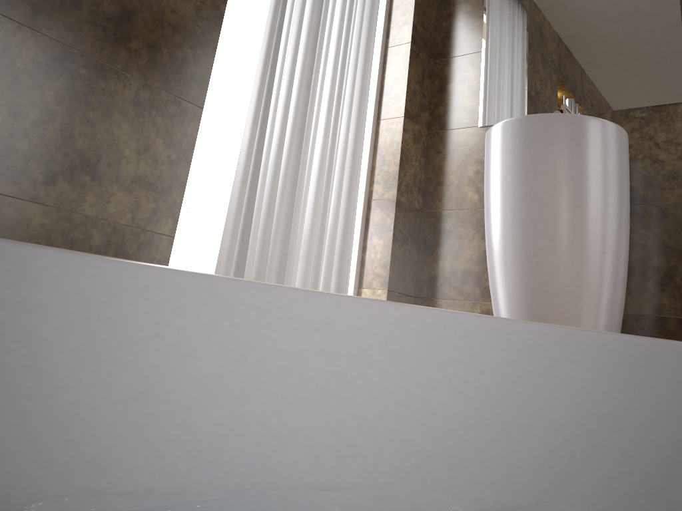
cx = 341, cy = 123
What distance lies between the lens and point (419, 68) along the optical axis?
2.60 meters

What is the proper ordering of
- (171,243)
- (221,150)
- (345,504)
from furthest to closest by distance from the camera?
(221,150), (171,243), (345,504)

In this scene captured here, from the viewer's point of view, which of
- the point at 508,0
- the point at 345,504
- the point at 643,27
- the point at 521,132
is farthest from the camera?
the point at 508,0

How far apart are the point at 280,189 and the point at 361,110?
0.52m

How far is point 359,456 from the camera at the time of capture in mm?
374

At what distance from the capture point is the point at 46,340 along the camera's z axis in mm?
343

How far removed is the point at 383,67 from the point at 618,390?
2.20 metres

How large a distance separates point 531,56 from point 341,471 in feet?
7.31

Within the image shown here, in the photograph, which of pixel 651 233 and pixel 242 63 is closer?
pixel 651 233

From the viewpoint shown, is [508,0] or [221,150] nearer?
[508,0]

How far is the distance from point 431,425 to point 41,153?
3.61 feet

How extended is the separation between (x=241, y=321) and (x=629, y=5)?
2222 millimetres

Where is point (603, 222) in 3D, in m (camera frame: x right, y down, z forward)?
(0.76, 0.29, 1.68)

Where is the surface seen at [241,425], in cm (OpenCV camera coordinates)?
(-6, 19, 36)

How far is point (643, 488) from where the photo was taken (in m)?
0.40

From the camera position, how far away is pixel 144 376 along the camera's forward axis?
0.36 m

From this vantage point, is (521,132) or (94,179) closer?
(94,179)

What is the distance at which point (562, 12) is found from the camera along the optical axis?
2.37 meters

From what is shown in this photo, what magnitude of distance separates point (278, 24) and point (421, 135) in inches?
38.7

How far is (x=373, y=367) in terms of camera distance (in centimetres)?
43

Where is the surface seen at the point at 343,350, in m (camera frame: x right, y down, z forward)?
(0.00, 0.17, 0.43)

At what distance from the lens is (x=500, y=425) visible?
1.37 feet

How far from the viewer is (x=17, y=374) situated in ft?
1.06
